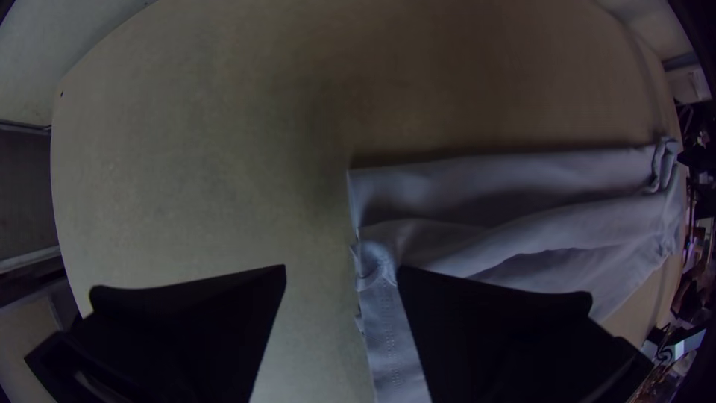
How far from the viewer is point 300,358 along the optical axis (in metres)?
0.150

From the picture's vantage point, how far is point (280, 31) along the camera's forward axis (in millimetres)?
136

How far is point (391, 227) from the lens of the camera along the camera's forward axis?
12.7 centimetres

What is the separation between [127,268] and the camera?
0.145 m

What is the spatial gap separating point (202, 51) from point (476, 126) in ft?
0.625

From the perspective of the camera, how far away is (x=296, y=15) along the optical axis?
0.445ft

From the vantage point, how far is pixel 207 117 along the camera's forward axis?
139 millimetres

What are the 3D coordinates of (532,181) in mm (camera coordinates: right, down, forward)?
(123, -15, 133)

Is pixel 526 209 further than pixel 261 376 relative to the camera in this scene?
No

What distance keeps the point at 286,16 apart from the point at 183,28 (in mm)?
83

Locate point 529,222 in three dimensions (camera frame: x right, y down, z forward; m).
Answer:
(0.109, 0.010, 0.121)

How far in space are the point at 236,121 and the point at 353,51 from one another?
0.082 metres

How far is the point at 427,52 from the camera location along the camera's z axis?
139 millimetres

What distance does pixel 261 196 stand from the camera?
5.62 inches

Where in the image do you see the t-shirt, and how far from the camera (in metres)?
[514,202], 0.131 metres

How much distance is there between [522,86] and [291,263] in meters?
0.202
